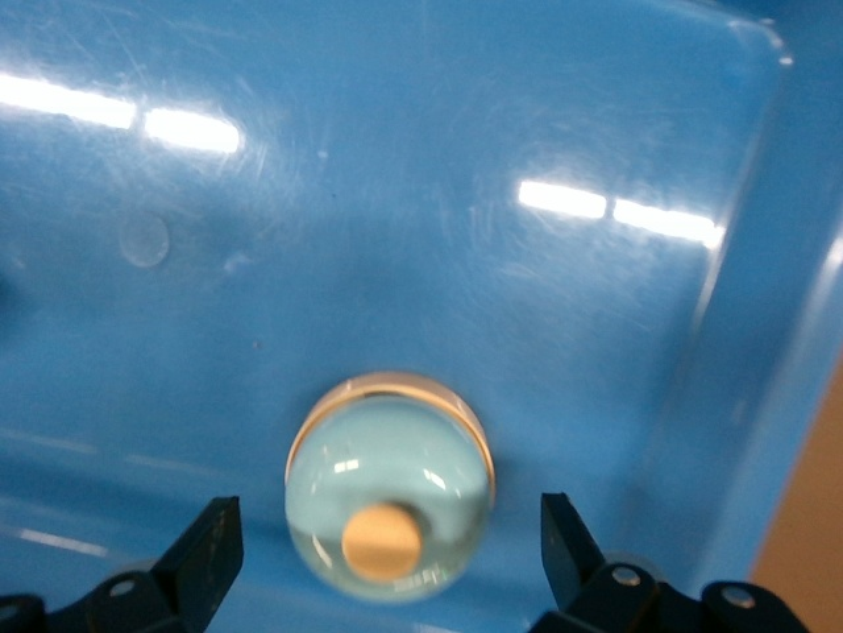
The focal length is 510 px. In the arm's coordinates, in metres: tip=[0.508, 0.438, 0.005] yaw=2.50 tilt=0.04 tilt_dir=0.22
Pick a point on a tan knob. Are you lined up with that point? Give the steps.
Tan knob: pixel (382, 537)
Going straight down, the gripper lands at: (390, 504)
Offset right in the image ≈ 0.002 m
Offset up in the image ≈ 0.013 m (measured parallel to the ground, though from here the point appears below the landing spot)
Image right, in the arm's axes = (cos(yaw), sin(yaw)) = (cos(2.50), sin(2.50)) = (-0.801, 0.598)
Image up, in the arm's axes = (-sin(yaw), cos(yaw)) = (-0.598, -0.801)
Move = offset right × image right + offset up × image up = 0.002 × (-0.801, 0.598) + 0.013 × (-0.598, -0.801) = (-0.009, -0.009) m
Target = tip + move = (0.508, 0.438) + (-0.009, -0.009) = (0.499, 0.429) m
Length of the move = √((-0.009)² + (-0.009)²) = 0.013 m
Lined up (within 0.02 m)? 0.013 < 0.02, so yes
